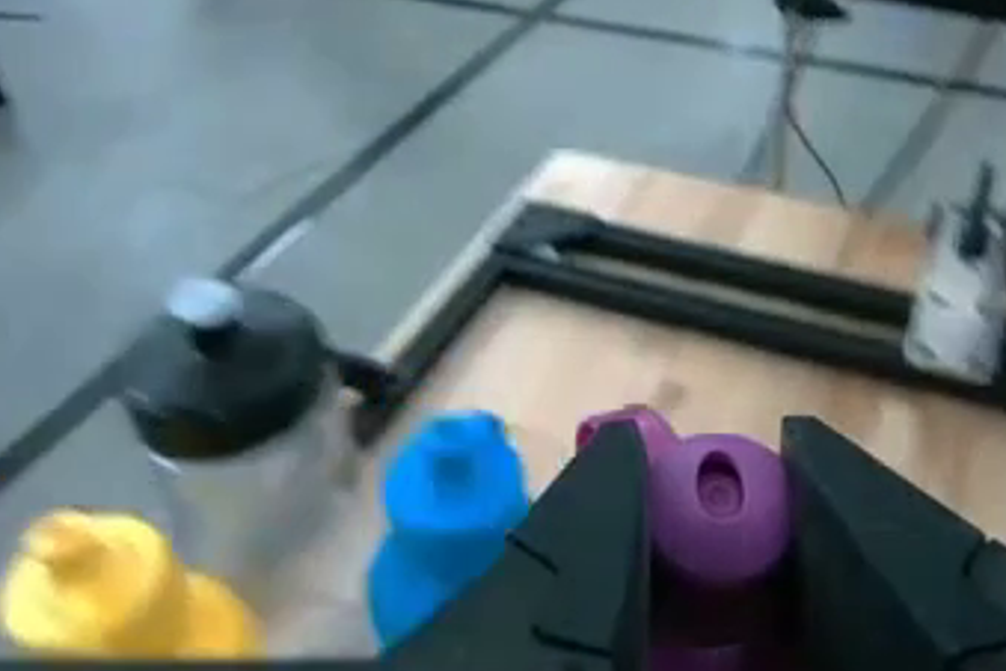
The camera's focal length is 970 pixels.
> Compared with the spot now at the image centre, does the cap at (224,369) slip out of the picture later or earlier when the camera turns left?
Later
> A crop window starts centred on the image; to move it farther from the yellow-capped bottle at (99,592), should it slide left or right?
Right
